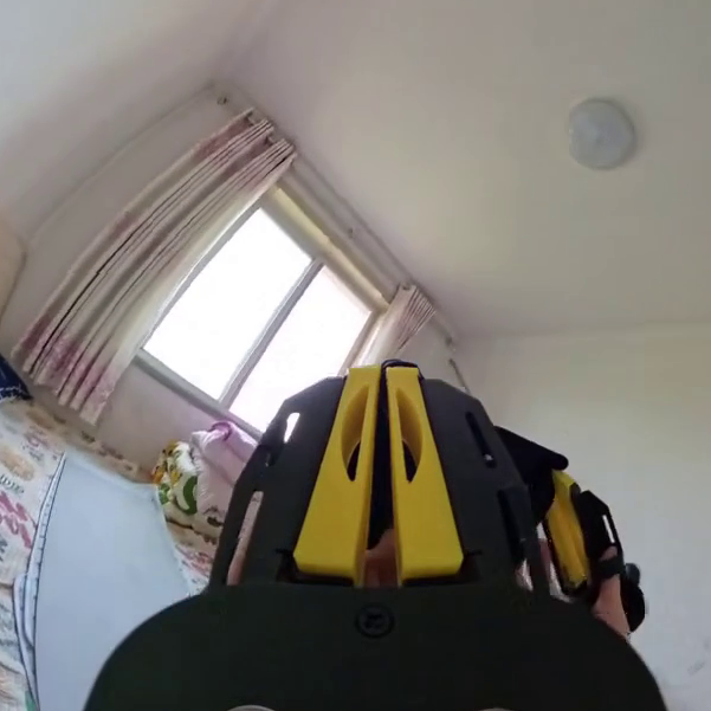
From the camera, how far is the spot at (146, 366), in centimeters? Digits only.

203.0

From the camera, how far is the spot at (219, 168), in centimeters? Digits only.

221.3

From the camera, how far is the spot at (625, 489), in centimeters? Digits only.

187.4

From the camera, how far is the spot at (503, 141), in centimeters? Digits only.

179.4

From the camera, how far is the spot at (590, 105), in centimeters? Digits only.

128.4

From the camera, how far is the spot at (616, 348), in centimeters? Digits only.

246.0

